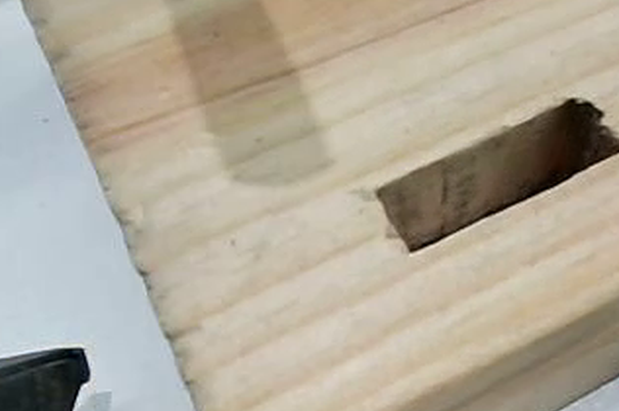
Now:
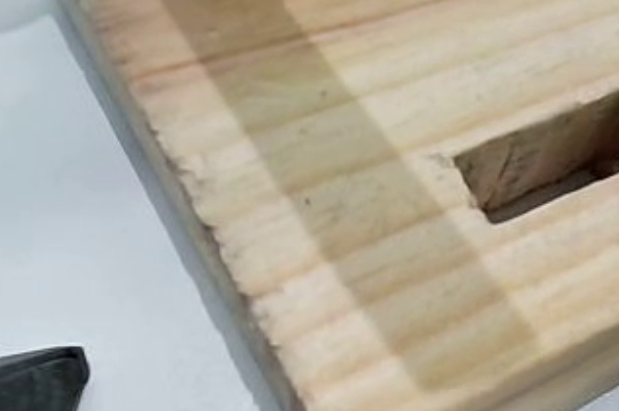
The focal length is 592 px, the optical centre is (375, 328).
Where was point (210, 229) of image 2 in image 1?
moved
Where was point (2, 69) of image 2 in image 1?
hidden
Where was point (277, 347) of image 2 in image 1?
moved
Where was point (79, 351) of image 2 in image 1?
on the gripper
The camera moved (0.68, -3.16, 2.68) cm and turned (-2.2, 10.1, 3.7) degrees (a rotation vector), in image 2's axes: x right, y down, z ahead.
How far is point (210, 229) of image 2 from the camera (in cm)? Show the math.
Match in image 1: it moved, so can't triangulate
Depth ≈ 8.8 cm
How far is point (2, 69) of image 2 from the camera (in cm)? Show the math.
Match in image 1: hidden, so can't triangulate
Depth ≈ 14.0 cm
